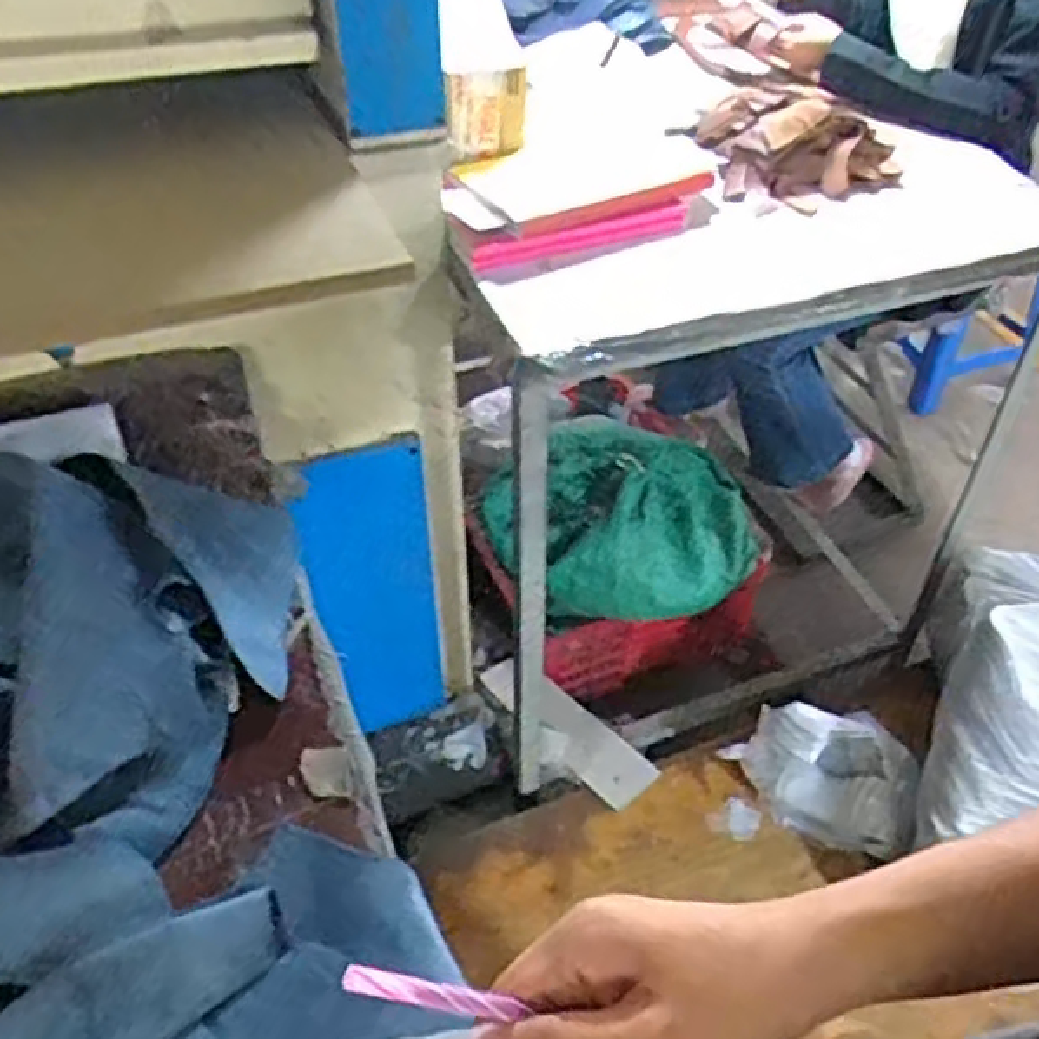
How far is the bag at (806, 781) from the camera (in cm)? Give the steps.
Opposite edges: (721, 757), (915, 757)
Actual size ≈ 26.8 cm
Size in pixels = 915 − 721 = 194 px
Focal length ≈ 1020 px
Distance = focal length × actual size ÷ size in pixels = 1020 × 26.8 ÷ 194 = 140.9 cm
